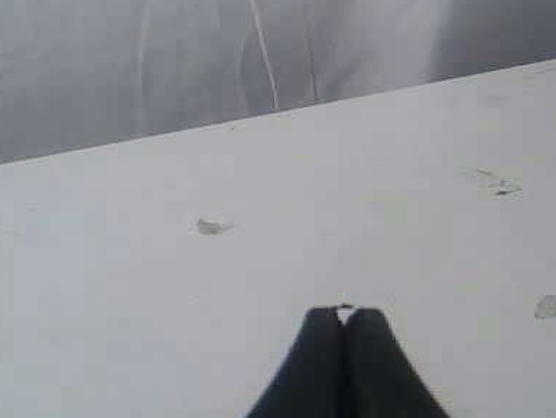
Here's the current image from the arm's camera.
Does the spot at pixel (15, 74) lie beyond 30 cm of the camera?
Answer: Yes
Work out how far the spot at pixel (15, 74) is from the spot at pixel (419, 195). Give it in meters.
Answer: Approx. 0.479 m
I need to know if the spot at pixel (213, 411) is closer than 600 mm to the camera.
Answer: Yes
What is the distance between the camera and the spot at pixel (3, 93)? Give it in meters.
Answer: Approx. 0.795 m
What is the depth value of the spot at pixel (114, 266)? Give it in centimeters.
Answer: Approx. 52.2 cm
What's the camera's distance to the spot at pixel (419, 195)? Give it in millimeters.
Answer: Approx. 545 mm
